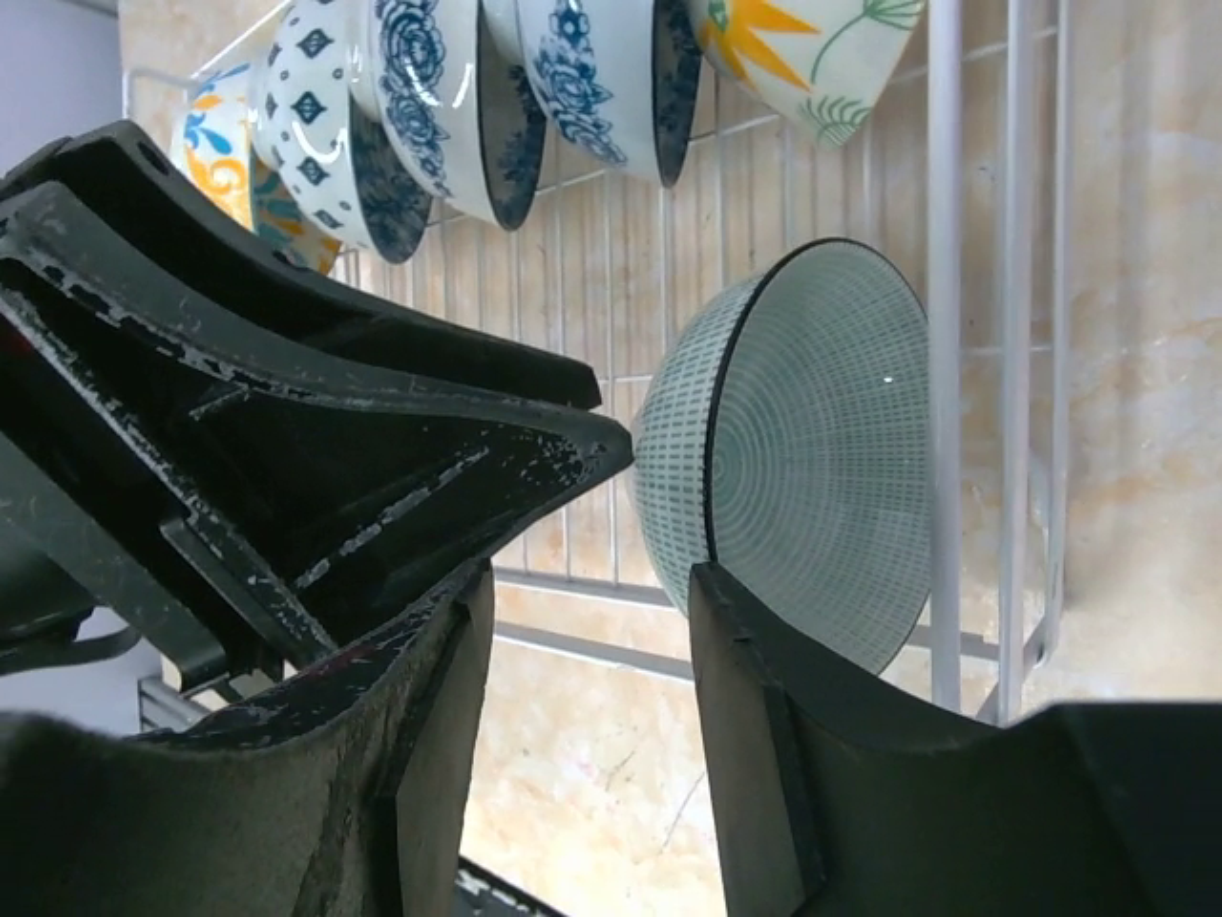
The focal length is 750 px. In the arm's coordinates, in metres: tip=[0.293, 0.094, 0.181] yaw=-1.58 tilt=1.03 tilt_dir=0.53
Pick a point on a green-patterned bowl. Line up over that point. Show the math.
Green-patterned bowl: at (783, 469)
Going straight down, the gripper lands at: (776, 529)
Error right in the picture ≈ -0.001 m
Error up in the picture ≈ 0.017 m
Picture right, in the arm's axes = (cos(yaw), sin(yaw)) = (cos(-1.58), sin(-1.58)) = (-0.009, -1.000)
Picture up, in the arm's axes = (-sin(yaw), cos(yaw)) = (1.000, -0.009)
Move = error right × picture right + error up × picture up = -0.001 × (-0.009, -1.000) + 0.017 × (1.000, -0.009) = (0.017, 0.001) m
Goal = tip + move = (0.293, 0.094) + (0.017, 0.001) = (0.310, 0.095) m
Length of the move = √(0.017² + 0.001²) = 0.017 m
Already lined up (within 0.02 m)? 0.017 < 0.02, so yes
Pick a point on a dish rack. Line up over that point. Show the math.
Dish rack: at (566, 272)
Going straight down, the gripper lands at: (776, 529)
Error right in the picture ≈ -0.163 m
Error up in the picture ≈ 0.107 m
Picture right, in the arm's axes = (cos(yaw), sin(yaw)) = (cos(-1.58), sin(-1.58)) = (-0.009, -1.000)
Picture up, in the arm's axes = (-sin(yaw), cos(yaw)) = (1.000, -0.009)
Move = error right × picture right + error up × picture up = -0.163 × (-0.009, -1.000) + 0.107 × (1.000, -0.009) = (0.108, 0.162) m
Goal = tip + move = (0.293, 0.094) + (0.108, 0.162) = (0.401, 0.256) m
Length of the move = √(0.108² + 0.162²) = 0.195 m
Already lined up (within 0.02 m)? 0.195 ≥ 0.02, so no
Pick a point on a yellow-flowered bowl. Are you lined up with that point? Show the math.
Yellow-flowered bowl: at (210, 151)
Going straight down, the gripper lands at: (776, 529)
Error right in the picture ≈ -0.249 m
Error up in the picture ≈ 0.148 m
Picture right, in the arm's axes = (cos(yaw), sin(yaw)) = (cos(-1.58), sin(-1.58)) = (-0.009, -1.000)
Picture up, in the arm's axes = (-sin(yaw), cos(yaw)) = (1.000, -0.009)
Move = error right × picture right + error up × picture up = -0.249 × (-0.009, -1.000) + 0.148 × (1.000, -0.009) = (0.150, 0.248) m
Goal = tip + move = (0.293, 0.094) + (0.150, 0.248) = (0.443, 0.342) m
Length of the move = √(0.150² + 0.248²) = 0.290 m
Lined up (within 0.02 m)? 0.290 ≥ 0.02, so no
